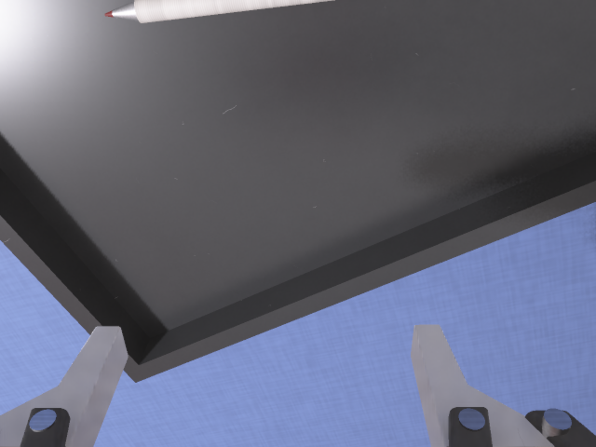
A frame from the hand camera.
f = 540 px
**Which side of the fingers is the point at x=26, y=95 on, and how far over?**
0.090 m left

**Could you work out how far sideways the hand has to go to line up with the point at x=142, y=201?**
0.055 m left

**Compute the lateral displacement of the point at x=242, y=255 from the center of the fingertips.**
0.017 m left

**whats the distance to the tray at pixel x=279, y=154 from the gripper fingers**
0.090 m

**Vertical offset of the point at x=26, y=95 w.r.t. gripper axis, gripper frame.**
0.027 m up

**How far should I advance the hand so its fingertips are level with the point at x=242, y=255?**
0.089 m

